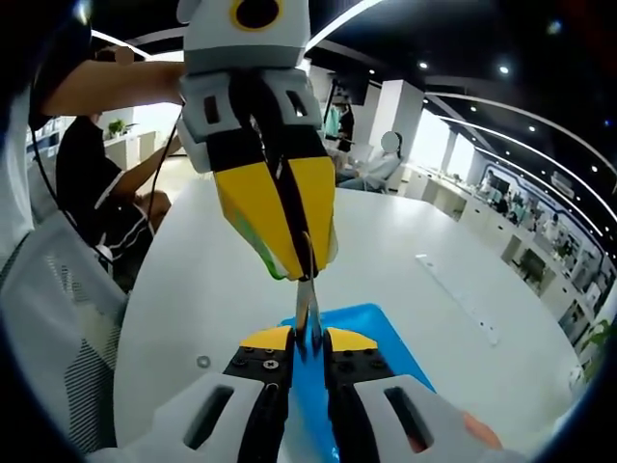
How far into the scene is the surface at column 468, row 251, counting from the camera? Approximately 22.6 in.
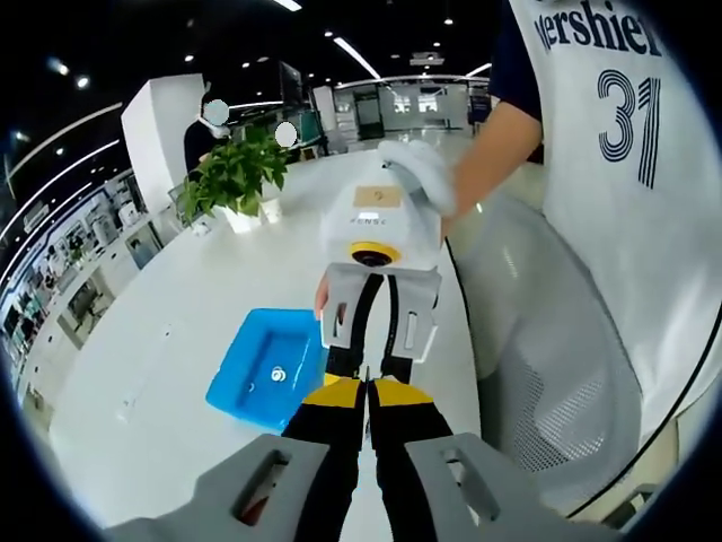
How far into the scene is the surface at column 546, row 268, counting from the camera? Approximately 9.5 in.
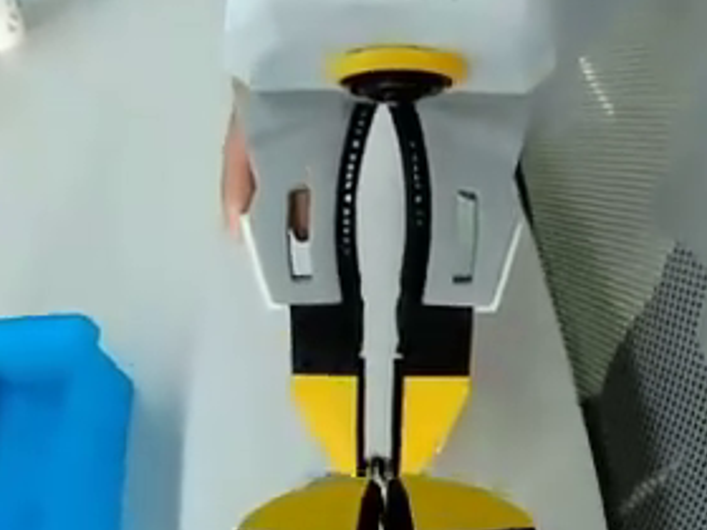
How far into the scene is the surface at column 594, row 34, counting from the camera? Approximately 10.6 in.
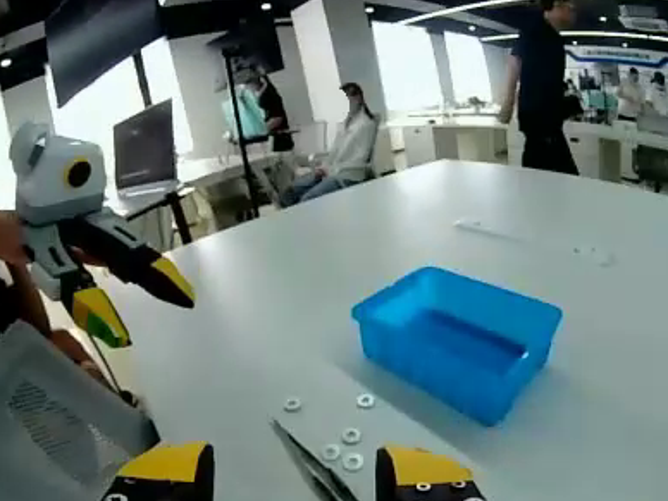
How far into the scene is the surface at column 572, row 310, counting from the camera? Approximately 13.9 in.
